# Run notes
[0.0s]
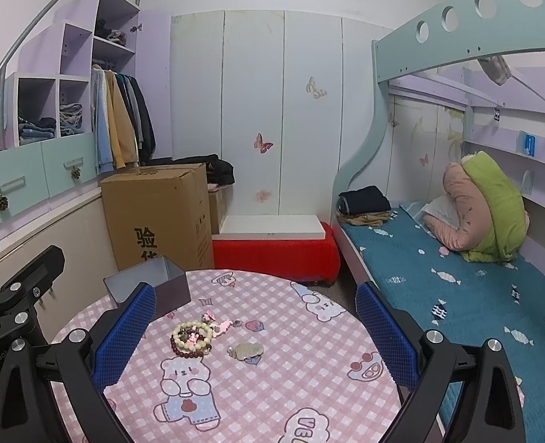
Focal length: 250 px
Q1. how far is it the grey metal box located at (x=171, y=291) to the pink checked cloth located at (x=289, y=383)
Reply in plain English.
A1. Looks like 25.6 centimetres.

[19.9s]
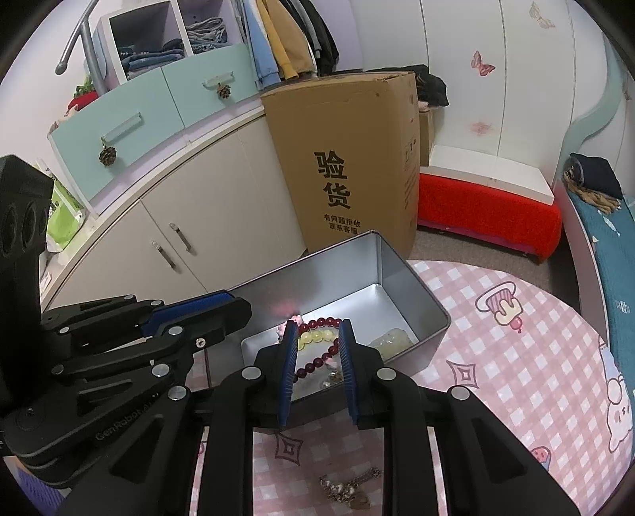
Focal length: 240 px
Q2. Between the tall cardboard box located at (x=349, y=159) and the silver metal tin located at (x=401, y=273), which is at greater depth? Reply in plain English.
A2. The tall cardboard box.

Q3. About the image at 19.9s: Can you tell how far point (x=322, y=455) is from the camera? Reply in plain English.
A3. I'd estimate 13.7 centimetres.

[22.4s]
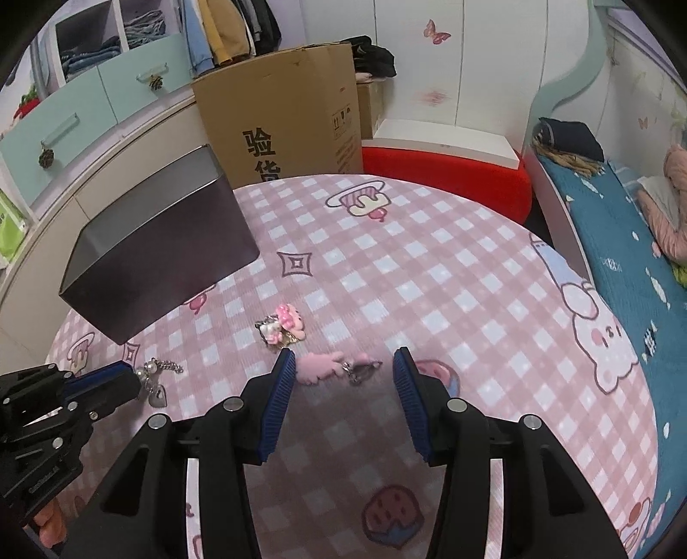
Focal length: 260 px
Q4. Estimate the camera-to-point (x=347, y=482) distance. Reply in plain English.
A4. Estimated at 9.6 centimetres.

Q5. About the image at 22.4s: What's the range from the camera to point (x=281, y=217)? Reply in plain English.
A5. I'd estimate 20.7 centimetres.

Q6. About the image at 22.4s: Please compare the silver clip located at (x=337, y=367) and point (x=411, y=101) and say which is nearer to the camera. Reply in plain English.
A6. the silver clip located at (x=337, y=367)

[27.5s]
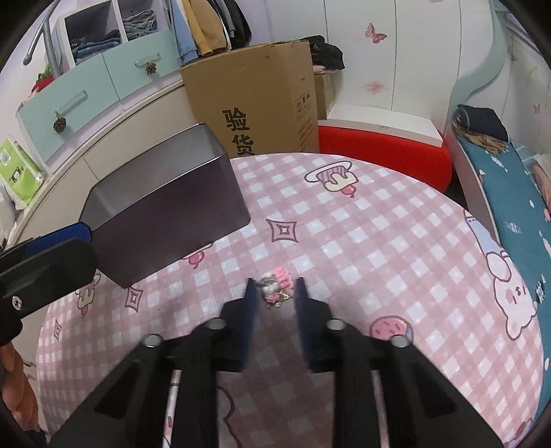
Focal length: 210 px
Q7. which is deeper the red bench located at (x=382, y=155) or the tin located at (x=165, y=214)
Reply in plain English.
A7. The red bench is further.

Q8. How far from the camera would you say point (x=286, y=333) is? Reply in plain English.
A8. Depth: 12.0 centimetres.

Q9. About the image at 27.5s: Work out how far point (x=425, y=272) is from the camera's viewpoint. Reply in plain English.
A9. Point (x=425, y=272) sits about 12.5 centimetres away.

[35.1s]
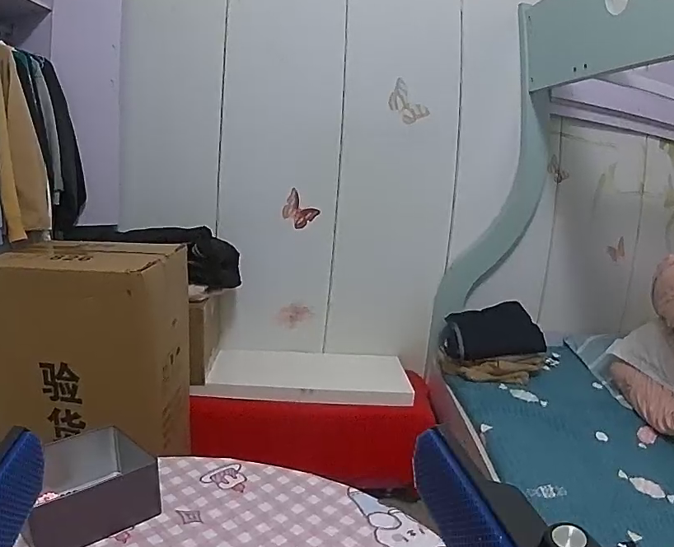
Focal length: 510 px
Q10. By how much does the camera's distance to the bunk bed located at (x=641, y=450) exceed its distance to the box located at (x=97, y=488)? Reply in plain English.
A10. It's 75.4 centimetres deeper.

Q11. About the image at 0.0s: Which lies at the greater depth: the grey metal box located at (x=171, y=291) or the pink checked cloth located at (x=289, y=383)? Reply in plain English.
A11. The grey metal box is deeper.

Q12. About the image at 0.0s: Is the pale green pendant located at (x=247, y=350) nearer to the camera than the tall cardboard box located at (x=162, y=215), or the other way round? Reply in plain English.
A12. Going with the pale green pendant.

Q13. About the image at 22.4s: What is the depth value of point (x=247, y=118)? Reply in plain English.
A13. I'd estimate 63.9 centimetres.

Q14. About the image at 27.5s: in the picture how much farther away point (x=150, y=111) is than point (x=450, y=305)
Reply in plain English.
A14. Point (x=150, y=111) sits 49.4 centimetres further back.

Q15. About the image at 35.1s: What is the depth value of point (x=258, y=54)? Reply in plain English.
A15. Maybe 157.6 centimetres.

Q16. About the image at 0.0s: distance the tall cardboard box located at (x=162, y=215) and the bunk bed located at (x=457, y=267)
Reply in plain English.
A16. About 144.9 centimetres, straight-line.

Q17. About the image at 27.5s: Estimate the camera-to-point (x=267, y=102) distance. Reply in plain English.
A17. I'd estimate 63.4 centimetres.

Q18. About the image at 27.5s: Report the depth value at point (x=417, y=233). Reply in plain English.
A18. 14.5 centimetres or so.

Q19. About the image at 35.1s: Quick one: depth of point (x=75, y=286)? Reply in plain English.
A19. It's roughly 96.1 centimetres from the lens.

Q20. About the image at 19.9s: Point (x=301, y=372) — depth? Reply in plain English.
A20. It's 17.5 centimetres away.

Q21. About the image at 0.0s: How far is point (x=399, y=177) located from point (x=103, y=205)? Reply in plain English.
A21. About 189.6 centimetres, straight-line.

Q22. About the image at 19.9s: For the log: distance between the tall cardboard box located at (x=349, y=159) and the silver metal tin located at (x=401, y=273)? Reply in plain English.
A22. Roughly 62.8 centimetres.

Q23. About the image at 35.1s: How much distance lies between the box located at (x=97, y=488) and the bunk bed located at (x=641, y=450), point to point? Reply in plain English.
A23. I'd say 132.9 centimetres.

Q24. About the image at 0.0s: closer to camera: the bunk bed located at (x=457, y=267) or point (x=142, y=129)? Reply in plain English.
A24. The bunk bed located at (x=457, y=267) is closest.

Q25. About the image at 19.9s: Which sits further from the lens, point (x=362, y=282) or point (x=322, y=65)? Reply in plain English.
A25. Looks like point (x=322, y=65).

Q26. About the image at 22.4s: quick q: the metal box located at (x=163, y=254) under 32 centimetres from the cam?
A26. Yes

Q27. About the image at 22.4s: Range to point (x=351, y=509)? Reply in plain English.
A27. Roughly 8.7 centimetres from the viewpoint.

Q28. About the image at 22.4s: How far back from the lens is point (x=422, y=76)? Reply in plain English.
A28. 92.5 centimetres or so.

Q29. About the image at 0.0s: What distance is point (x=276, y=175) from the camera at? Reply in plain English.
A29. I'd estimate 166.8 centimetres.

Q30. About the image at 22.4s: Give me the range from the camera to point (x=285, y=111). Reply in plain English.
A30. Approximately 60.1 centimetres.

